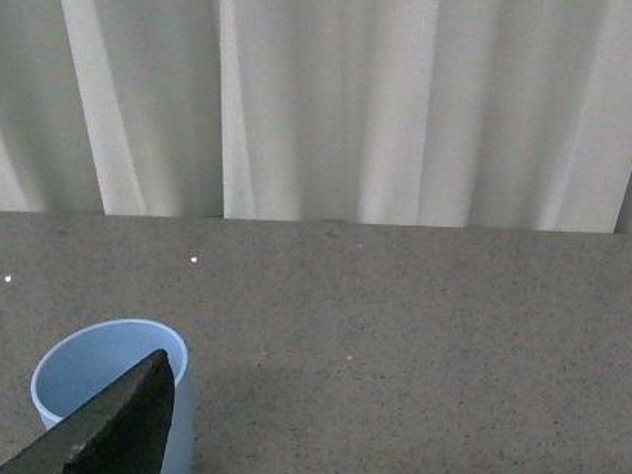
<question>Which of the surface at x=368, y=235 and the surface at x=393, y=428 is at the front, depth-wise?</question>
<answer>the surface at x=393, y=428</answer>
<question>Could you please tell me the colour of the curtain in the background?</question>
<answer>White or pale grey</answer>
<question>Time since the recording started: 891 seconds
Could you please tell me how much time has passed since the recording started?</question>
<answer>891 seconds have passed since the recording started.</answer>
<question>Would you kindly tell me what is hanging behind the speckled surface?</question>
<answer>A curtain</answer>
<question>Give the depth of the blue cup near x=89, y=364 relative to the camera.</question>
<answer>approx. 37.0 centimeters</answer>
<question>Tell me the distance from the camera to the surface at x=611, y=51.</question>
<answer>approx. 53.5 centimeters</answer>
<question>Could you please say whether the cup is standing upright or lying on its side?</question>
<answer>The cup is standing upright.</answer>
